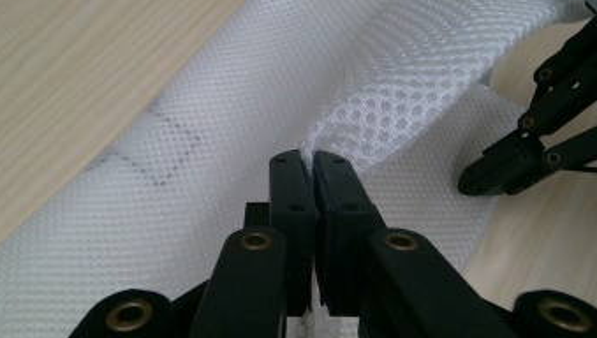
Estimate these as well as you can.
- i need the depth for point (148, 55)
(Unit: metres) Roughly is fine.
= 0.24
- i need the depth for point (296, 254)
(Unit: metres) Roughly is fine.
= 0.08
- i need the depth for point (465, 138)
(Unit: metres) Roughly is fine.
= 0.23
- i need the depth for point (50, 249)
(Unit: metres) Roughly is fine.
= 0.18
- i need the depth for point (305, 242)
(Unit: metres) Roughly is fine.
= 0.08
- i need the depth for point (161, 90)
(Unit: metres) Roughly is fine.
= 0.23
